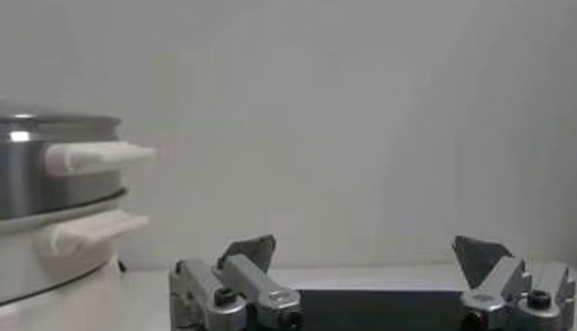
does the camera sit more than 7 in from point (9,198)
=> yes
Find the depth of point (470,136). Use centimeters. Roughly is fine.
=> The camera is 65 cm from point (470,136).
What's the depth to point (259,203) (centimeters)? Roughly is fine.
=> Roughly 71 cm from the viewpoint.
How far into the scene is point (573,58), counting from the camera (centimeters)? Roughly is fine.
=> Looks like 61 cm.
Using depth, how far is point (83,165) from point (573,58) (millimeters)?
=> roughly 620 mm
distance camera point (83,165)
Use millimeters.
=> Maybe 376 mm.
